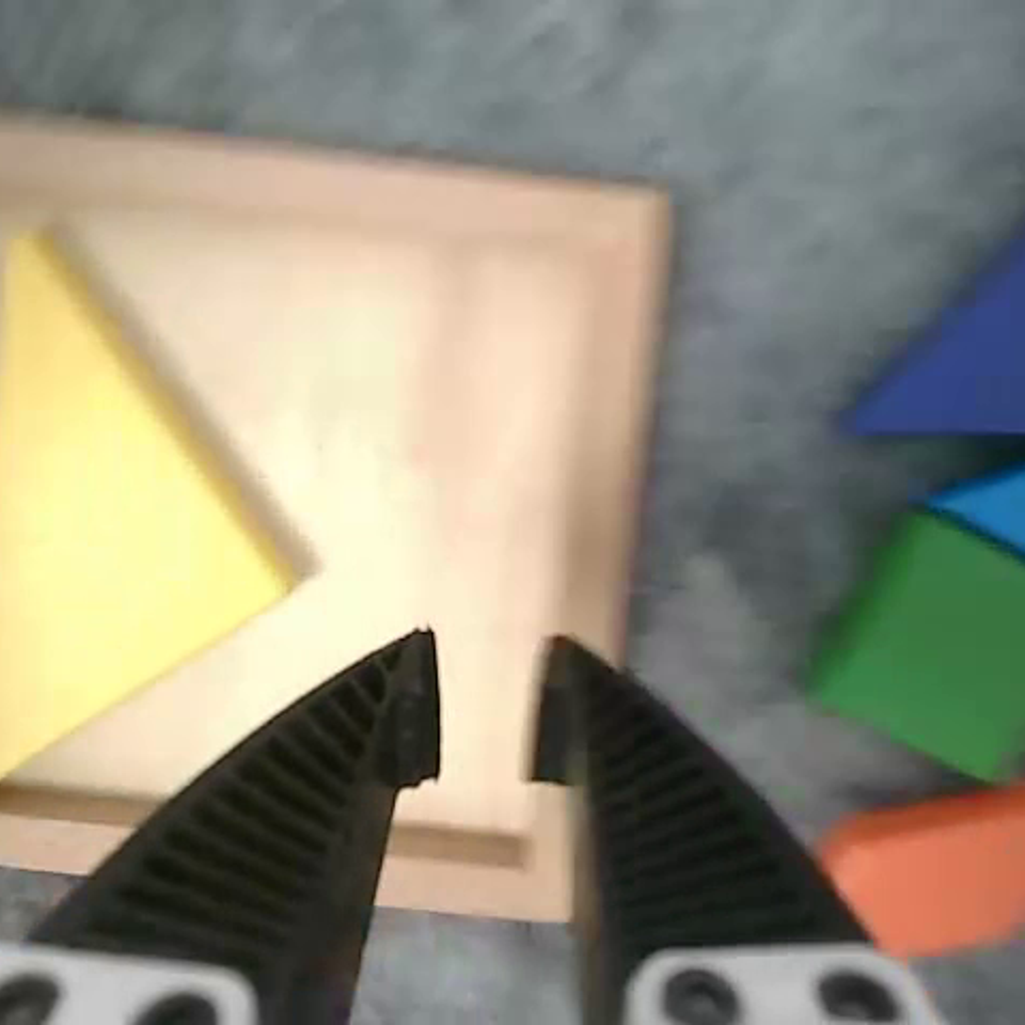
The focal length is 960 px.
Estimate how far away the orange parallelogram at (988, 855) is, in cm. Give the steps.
Real size: about 2.6 cm
Opposite edges: (975, 791), (1006, 938)
Size in pixels = sqrt((1006 - 975)^2 + (938 - 791)^2) = 150 px
Distance from the camera = focal length * real size / size in pixels = 960 * 2.6 / 150 = 16.6 cm
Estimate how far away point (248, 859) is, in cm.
8.3
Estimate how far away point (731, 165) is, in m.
0.154
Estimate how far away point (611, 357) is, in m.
0.156
